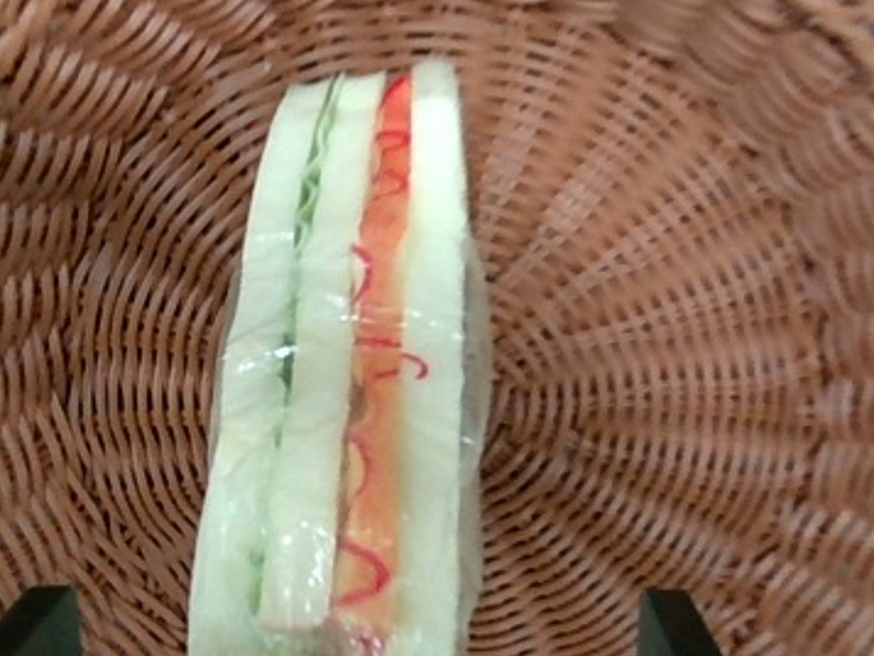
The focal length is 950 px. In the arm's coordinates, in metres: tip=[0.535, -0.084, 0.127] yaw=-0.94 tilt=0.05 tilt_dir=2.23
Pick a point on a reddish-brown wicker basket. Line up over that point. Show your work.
Reddish-brown wicker basket: at (750, 312)
Where the gripper would land: (368, 597)
Gap right in the image ≈ 0.094 m
Gap up in the image ≈ 0.030 m
Image right, in the arm's axes = (cos(yaw), sin(yaw)) = (cos(-0.94), sin(-0.94)) = (0.590, -0.808)
Image up, in the arm's axes = (-sin(yaw), cos(yaw)) = (0.808, 0.590)
Move = gap right · image right + gap up · image up = 0.094 · (0.590, -0.808) + 0.030 · (0.808, 0.590) = (0.080, -0.058) m
New position = tip + move = (0.535, -0.084) + (0.080, -0.058) = (0.615, -0.142) m
Distance to move = √(0.080² + (-0.058)²) = 0.099 m
Already lined up (within 0.02 m)? 0.099 ≥ 0.02, so no
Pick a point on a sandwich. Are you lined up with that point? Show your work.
Sandwich: at (341, 412)
Where the gripper would land: (368, 597)
Gap right in the image ≈ -0.007 m
Gap up in the image ≈ 0.028 m
Image right, in the arm's axes = (cos(yaw), sin(yaw)) = (cos(-0.94), sin(-0.94)) = (0.590, -0.808)
Image up, in the arm's axes = (-sin(yaw), cos(yaw)) = (0.808, 0.590)
Move = gap right · image right + gap up · image up = -0.007 · (0.590, -0.808) + 0.028 · (0.808, 0.590) = (0.018, 0.022) m
New position = tip + move = (0.535, -0.084) + (0.018, 0.022) = (0.553, -0.062) m
Distance to move = √(0.018² + 0.022²) = 0.028 m
Lined up (within 0.02 m)? 0.028 ≥ 0.02, so no
